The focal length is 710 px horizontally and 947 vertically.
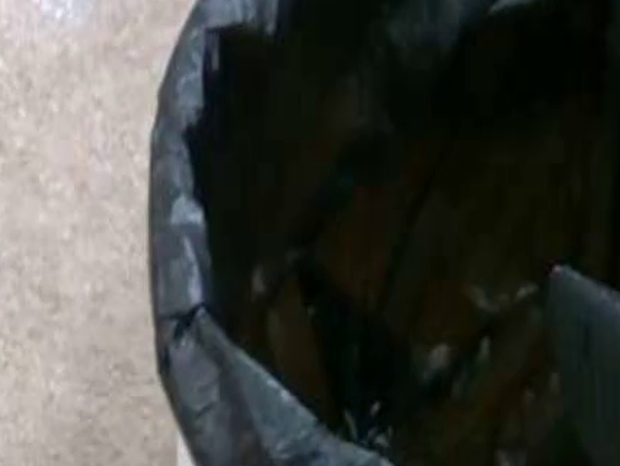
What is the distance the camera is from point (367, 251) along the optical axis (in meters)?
0.382

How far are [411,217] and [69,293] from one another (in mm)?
233

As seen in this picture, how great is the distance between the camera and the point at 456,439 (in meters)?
0.398

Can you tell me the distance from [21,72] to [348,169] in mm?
324

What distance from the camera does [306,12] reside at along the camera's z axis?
276mm

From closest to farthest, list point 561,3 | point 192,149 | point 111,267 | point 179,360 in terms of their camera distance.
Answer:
point 179,360 → point 192,149 → point 561,3 → point 111,267

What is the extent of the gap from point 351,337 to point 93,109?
26.1 centimetres

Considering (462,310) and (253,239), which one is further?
(462,310)

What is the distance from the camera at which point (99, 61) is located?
1.850ft

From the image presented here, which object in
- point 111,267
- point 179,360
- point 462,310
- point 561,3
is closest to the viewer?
point 179,360

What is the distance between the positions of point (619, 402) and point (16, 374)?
1.288 ft

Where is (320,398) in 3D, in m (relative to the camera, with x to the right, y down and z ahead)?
(0.005, 0.071, 0.406)

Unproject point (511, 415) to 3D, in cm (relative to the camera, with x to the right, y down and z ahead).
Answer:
(10.3, 7.2, 38.1)

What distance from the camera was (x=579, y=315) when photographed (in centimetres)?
12.9

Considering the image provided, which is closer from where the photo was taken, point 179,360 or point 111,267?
point 179,360

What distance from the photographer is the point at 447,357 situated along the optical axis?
41.1cm

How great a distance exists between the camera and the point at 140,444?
431 mm

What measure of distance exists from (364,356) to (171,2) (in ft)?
1.064

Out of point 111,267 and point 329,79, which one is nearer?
point 329,79

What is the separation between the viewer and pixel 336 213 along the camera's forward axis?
0.355 metres

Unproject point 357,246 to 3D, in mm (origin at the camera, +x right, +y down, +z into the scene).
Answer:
(23, 6, 376)

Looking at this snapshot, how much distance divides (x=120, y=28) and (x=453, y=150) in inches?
13.28

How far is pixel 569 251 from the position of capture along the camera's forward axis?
0.359 metres
